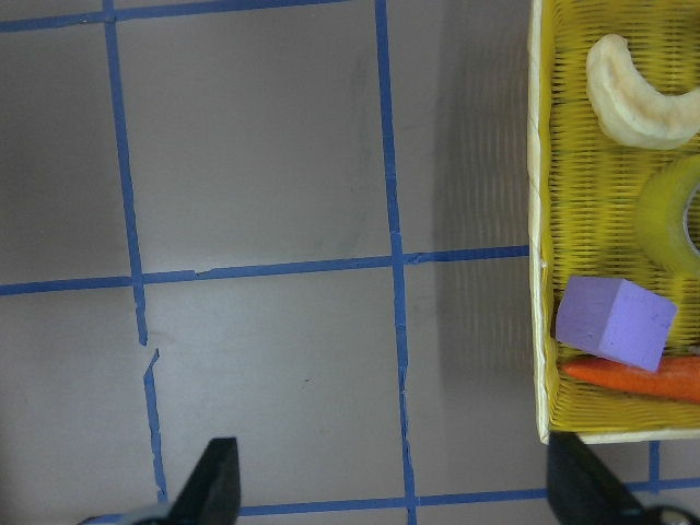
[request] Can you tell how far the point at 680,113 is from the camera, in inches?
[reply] That's 16.1 in.
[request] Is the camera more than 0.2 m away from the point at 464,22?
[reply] Yes.
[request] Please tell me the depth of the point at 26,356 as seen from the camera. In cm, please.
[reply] 48.0 cm or so.
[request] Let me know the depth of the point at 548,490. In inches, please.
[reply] It's about 5.7 in away.
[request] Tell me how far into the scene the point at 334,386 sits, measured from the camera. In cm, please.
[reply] Its depth is about 47.7 cm.
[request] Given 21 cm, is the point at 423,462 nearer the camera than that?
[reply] No.
